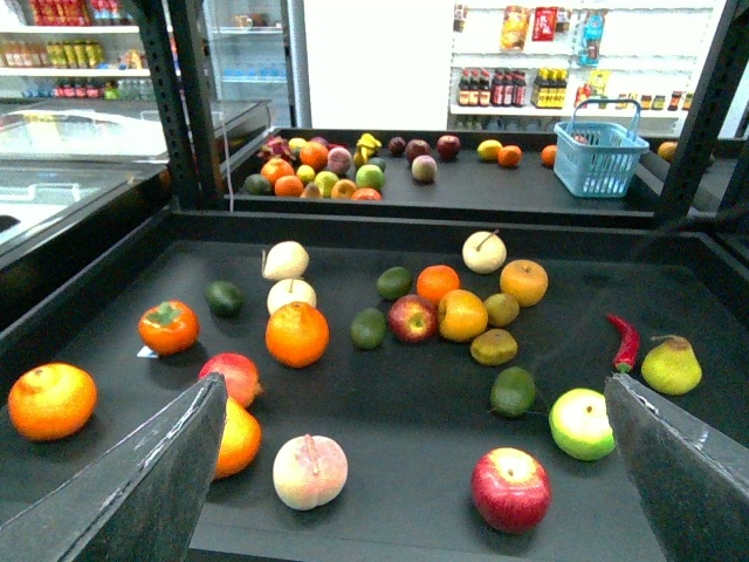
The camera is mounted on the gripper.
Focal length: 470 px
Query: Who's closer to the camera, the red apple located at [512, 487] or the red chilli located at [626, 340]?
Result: the red apple
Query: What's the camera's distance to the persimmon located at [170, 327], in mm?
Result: 733 mm
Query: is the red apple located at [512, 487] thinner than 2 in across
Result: nope
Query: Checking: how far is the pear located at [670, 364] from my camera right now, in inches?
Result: 27.4 in
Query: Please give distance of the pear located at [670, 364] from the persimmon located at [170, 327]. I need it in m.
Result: 0.770 m
